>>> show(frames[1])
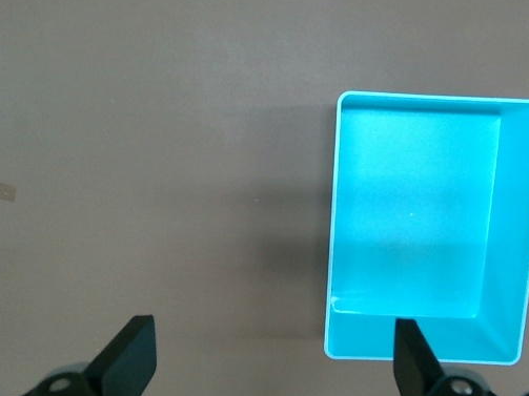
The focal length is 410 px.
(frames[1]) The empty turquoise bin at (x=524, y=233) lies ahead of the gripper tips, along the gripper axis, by 32.0 centimeters.
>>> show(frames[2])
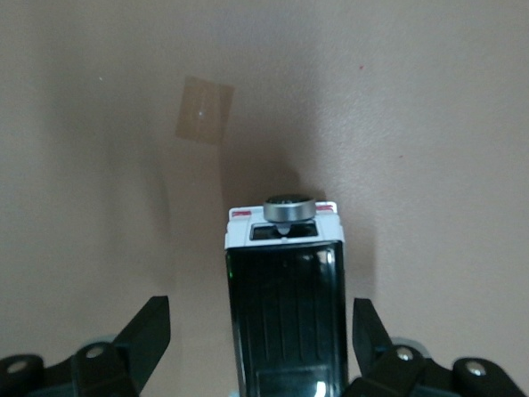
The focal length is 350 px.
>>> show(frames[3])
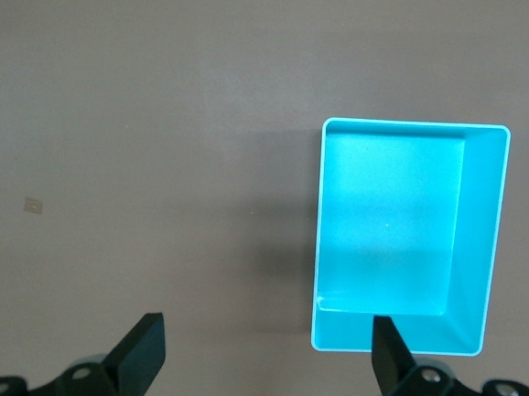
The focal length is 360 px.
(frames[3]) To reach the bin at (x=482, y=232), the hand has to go right.
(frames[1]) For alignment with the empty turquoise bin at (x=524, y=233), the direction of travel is right.
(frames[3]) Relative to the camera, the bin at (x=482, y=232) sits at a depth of 49.6 centimeters.
